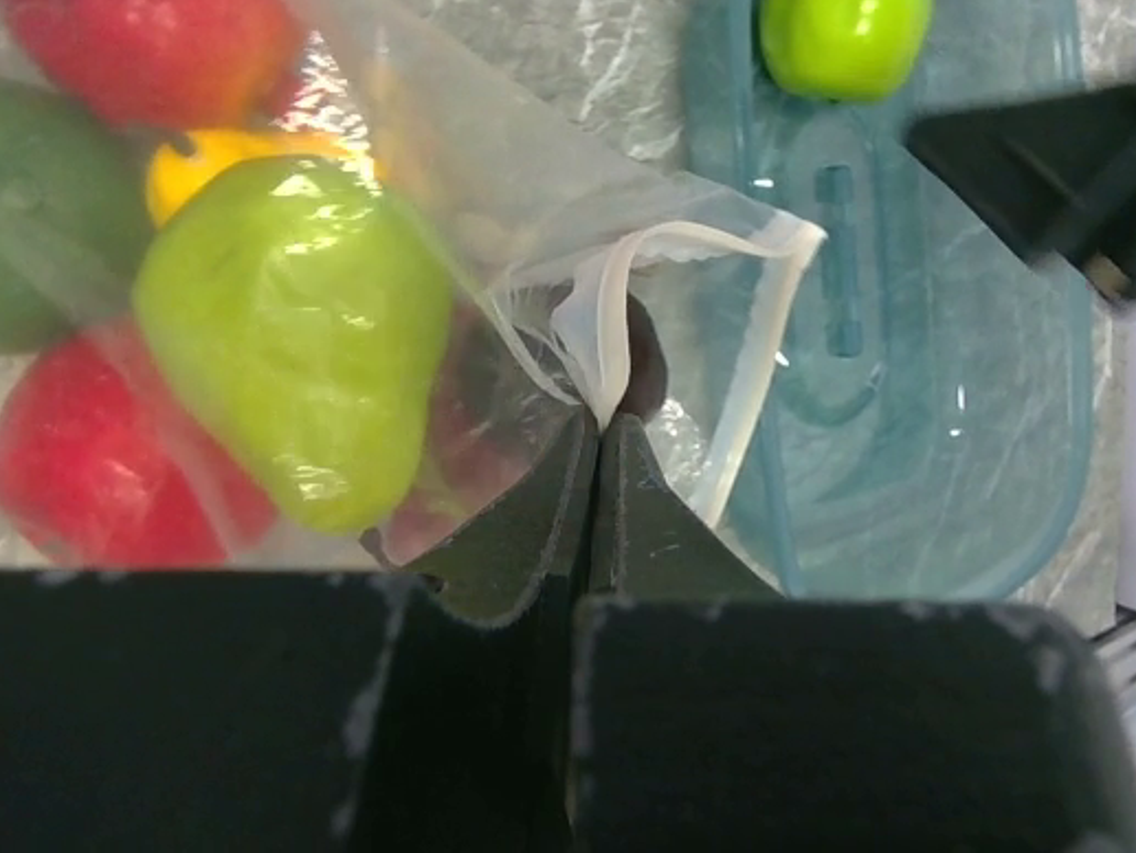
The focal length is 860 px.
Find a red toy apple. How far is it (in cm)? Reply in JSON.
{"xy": [102, 467], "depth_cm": 21.1}
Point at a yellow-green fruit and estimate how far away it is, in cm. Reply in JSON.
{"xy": [291, 297], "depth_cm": 21.0}
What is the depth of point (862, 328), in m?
0.495
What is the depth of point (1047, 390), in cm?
61.3
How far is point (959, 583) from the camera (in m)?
0.565
